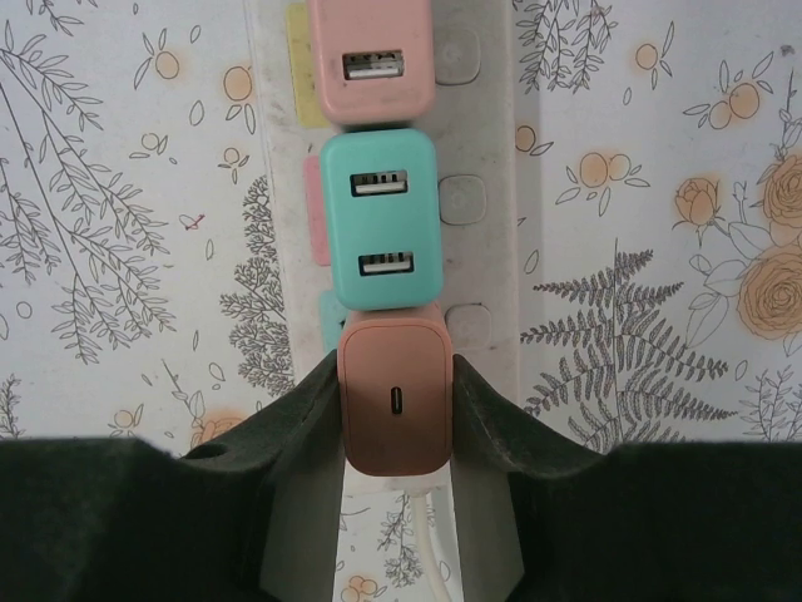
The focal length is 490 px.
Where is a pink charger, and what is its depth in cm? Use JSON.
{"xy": [370, 57], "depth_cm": 10.5}
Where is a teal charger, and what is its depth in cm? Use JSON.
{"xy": [376, 220], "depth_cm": 11.2}
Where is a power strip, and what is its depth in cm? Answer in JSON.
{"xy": [489, 126], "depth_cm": 15.0}
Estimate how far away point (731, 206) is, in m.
0.193
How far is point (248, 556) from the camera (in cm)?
6.3
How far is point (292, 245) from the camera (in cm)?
15.6
